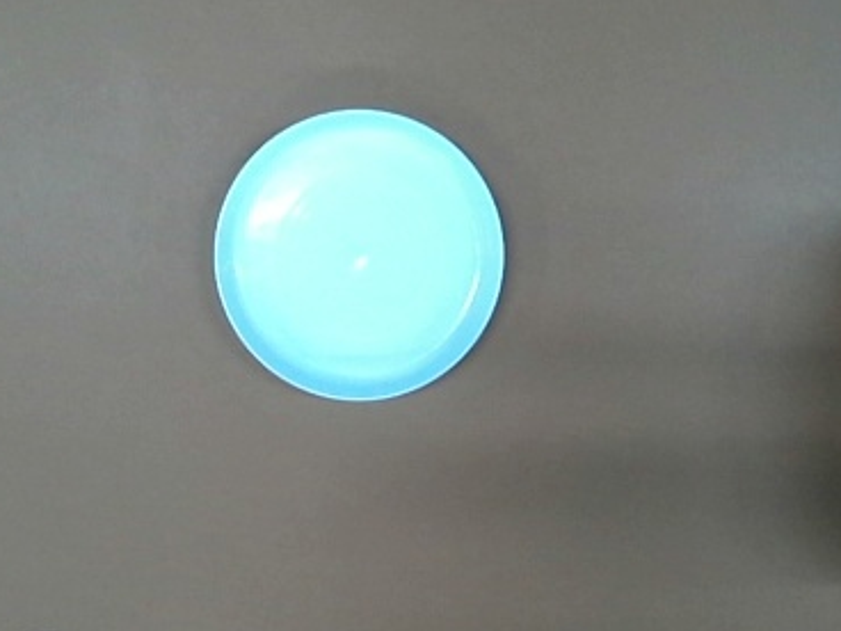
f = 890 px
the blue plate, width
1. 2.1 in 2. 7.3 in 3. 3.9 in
2
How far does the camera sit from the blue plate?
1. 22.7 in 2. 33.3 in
1
